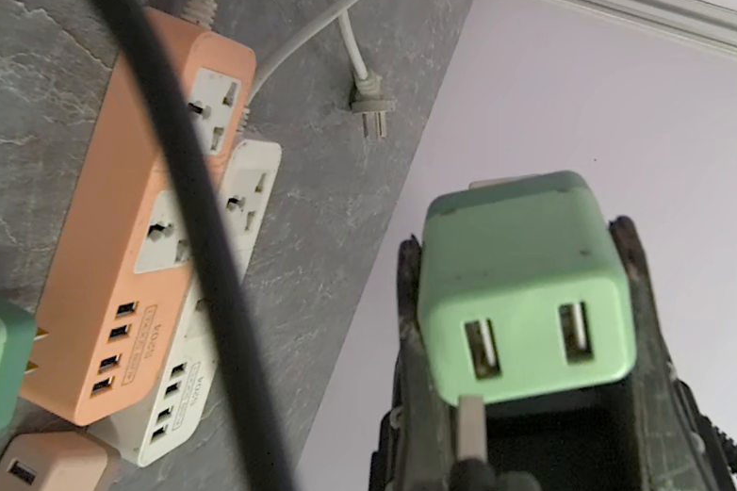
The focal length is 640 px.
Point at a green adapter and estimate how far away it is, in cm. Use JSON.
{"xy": [522, 276], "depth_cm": 10.6}
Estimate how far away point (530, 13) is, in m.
0.78
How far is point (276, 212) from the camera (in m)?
0.43
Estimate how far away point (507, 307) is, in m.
0.10
